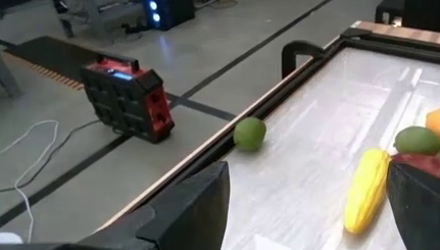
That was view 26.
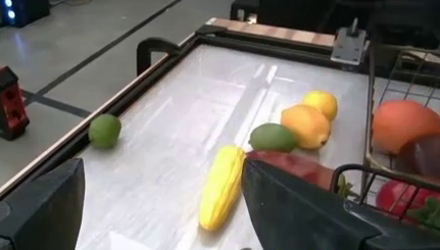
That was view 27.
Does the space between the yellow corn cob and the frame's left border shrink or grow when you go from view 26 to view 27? shrink
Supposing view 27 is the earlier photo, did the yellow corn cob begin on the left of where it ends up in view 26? yes
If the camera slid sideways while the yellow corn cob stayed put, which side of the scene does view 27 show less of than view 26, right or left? left
